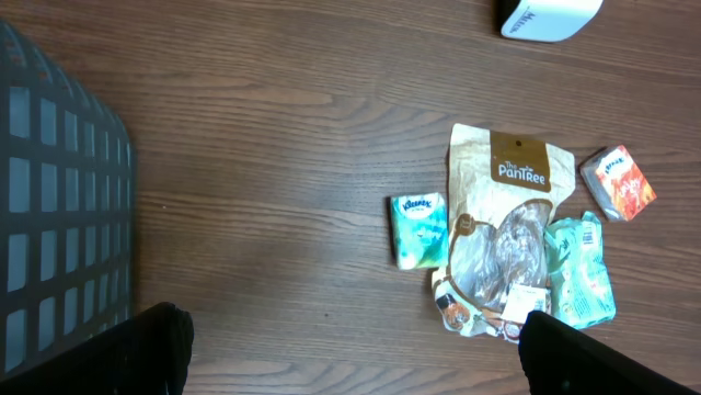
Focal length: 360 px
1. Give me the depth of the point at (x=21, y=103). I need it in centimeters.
16.2 centimeters.
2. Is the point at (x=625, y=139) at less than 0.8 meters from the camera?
Yep.
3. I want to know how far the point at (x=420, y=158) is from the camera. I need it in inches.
15.5 inches.
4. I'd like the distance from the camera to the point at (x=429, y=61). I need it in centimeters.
39.9 centimeters.
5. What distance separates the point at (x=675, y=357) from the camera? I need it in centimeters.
43.7 centimeters.
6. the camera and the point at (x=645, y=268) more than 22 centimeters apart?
Yep.
